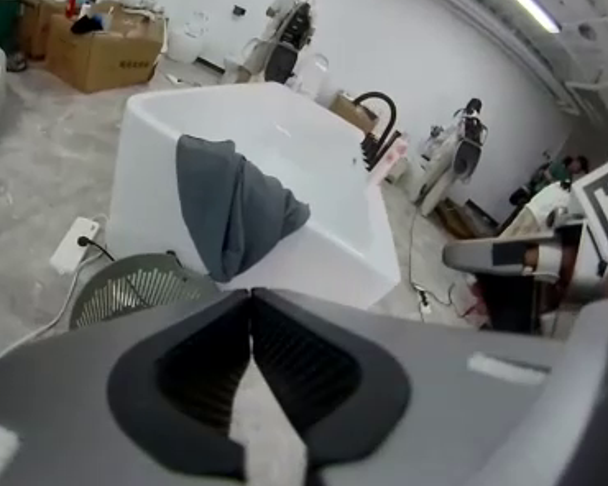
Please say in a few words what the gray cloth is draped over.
The edge of the white tub
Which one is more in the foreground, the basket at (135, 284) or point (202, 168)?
That's point (202, 168).
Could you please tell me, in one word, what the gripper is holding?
Nothing
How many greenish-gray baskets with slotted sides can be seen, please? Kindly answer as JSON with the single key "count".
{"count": 1}
